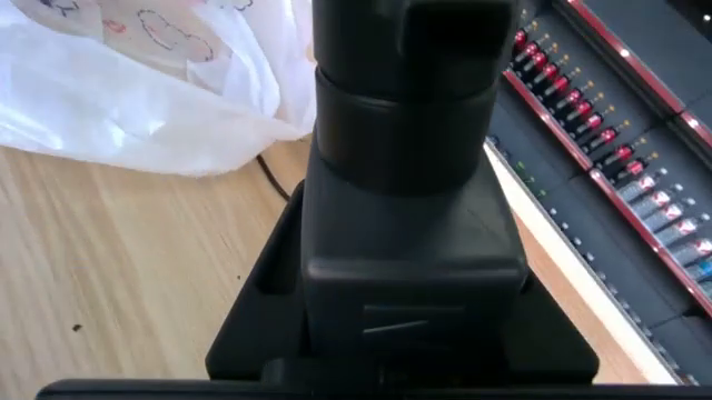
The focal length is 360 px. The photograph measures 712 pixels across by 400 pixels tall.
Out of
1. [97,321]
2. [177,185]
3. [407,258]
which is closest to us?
[407,258]

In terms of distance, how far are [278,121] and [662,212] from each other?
1982mm

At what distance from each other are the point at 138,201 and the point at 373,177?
8.84 inches

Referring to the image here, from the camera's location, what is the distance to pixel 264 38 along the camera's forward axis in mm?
381

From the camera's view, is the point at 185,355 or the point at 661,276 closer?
the point at 185,355

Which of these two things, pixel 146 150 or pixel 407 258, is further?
pixel 146 150

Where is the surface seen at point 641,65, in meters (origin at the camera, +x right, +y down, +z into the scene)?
(1.374, -0.647, 1.703)

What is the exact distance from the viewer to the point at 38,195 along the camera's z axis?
194mm

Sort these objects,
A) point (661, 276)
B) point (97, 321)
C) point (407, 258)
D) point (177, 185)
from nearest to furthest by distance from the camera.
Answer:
point (407, 258)
point (97, 321)
point (177, 185)
point (661, 276)

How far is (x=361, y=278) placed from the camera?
0.06m

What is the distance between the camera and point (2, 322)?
15.2 centimetres

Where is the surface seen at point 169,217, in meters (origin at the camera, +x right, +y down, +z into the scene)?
(-0.130, 0.012, 0.252)

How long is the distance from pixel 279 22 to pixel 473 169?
0.36 metres

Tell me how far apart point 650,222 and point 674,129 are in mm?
442

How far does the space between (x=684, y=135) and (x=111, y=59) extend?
7.109ft

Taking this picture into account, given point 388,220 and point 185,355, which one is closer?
point 388,220

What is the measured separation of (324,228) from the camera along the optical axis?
0.219 ft

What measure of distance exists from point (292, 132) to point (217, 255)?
0.13m

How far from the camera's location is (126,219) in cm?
22.6

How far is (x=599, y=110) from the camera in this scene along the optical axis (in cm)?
178.4

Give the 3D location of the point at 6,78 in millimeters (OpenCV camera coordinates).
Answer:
(-162, -57, 167)

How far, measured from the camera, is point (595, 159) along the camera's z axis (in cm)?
177.3

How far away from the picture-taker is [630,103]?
1.72m
